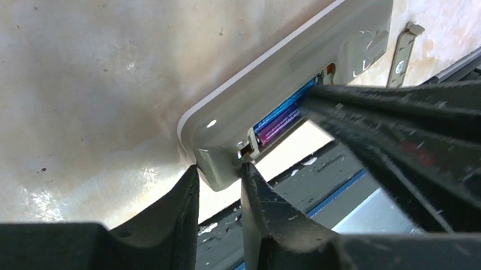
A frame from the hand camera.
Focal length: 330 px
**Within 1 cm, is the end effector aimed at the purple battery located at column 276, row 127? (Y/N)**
N

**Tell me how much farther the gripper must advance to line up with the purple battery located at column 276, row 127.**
approximately 1.7 cm

